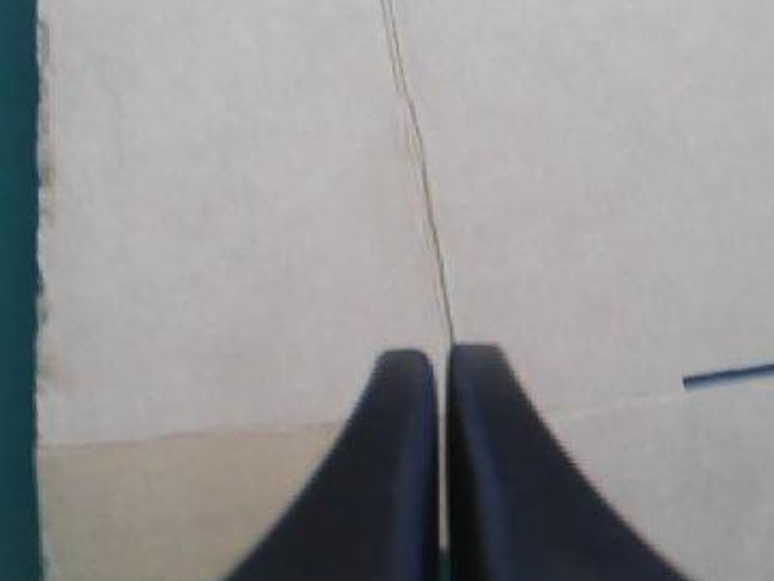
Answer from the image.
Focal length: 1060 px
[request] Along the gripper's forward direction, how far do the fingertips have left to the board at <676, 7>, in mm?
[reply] 212 mm
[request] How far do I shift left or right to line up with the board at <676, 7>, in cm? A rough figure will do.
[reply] right by 7 cm
